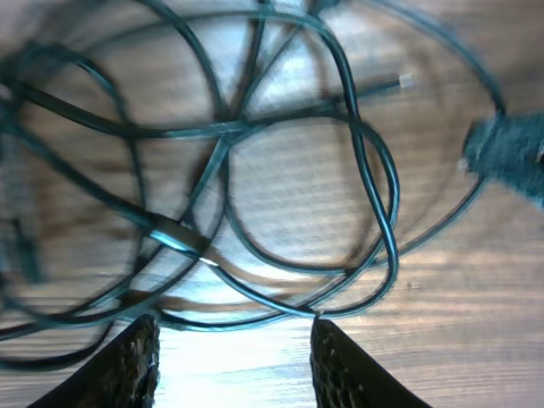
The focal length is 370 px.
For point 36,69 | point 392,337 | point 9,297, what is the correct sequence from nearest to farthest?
point 36,69 < point 9,297 < point 392,337

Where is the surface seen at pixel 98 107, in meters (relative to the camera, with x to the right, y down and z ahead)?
(-0.075, -0.042, 0.152)

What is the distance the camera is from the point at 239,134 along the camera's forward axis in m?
0.169

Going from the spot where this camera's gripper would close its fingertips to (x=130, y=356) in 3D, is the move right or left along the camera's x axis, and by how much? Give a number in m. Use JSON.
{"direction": "left", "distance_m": 0.018}

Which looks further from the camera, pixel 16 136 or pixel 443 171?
pixel 443 171

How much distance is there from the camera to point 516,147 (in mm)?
145

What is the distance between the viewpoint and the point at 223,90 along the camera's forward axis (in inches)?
6.36

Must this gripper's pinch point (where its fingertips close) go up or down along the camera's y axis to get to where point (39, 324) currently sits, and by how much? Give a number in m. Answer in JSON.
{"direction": "down", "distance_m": 0.028}

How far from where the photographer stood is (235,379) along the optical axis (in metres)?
0.217

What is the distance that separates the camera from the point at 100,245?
17.2 cm

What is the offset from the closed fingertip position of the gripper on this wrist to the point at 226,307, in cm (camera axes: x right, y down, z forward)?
(-1.6, 2.2, 10.4)

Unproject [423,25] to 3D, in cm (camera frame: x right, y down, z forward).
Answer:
(6.8, -8.1, 17.2)

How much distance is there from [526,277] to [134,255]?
9.12 inches

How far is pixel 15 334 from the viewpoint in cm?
17.7

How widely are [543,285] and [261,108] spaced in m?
0.211

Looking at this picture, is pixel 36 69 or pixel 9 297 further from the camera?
pixel 9 297

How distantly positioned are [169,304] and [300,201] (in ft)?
0.287

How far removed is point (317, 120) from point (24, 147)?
13.2 cm

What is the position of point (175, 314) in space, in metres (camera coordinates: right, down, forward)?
(-0.052, 0.059, 0.193)

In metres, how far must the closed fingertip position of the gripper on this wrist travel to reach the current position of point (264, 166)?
0.098

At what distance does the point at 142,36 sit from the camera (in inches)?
5.80

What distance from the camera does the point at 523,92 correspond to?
194 millimetres

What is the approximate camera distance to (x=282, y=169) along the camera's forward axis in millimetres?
180

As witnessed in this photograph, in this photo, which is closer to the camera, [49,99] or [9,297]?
[49,99]

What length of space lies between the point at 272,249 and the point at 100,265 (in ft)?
0.285

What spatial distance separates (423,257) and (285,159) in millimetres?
102

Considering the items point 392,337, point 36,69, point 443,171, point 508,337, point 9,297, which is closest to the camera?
point 36,69
